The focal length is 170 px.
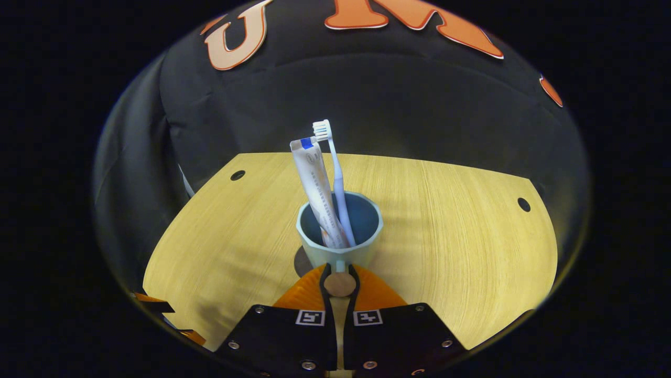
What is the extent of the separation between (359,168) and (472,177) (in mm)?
290

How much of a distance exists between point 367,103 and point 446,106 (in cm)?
18.5

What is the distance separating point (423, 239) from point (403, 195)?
0.112 meters

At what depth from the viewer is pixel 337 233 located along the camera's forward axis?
14.7 cm

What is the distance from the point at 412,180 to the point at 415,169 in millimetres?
50

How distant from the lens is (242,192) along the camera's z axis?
1.252ft

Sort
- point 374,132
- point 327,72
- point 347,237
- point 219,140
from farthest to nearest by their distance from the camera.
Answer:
1. point 219,140
2. point 374,132
3. point 327,72
4. point 347,237

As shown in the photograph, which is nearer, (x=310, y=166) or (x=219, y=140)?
(x=310, y=166)

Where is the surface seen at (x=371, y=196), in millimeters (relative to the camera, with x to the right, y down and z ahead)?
(67, 6, 316)

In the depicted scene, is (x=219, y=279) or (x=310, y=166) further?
(x=219, y=279)

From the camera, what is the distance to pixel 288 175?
41.0 cm

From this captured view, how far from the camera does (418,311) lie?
0.198 ft

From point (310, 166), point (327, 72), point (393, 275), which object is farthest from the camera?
point (327, 72)

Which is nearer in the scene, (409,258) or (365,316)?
(365,316)

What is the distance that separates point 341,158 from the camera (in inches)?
17.09

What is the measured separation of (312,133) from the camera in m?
0.448

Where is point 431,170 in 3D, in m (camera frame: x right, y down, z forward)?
(0.225, -0.060, 0.349)

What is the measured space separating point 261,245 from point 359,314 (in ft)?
0.783

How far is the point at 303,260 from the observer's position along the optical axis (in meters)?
0.224

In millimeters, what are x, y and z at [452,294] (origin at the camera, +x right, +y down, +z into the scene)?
(158, 156, 145)

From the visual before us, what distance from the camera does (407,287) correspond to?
0.174 metres

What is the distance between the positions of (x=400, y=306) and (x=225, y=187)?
0.507m

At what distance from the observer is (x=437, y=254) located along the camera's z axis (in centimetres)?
20.1
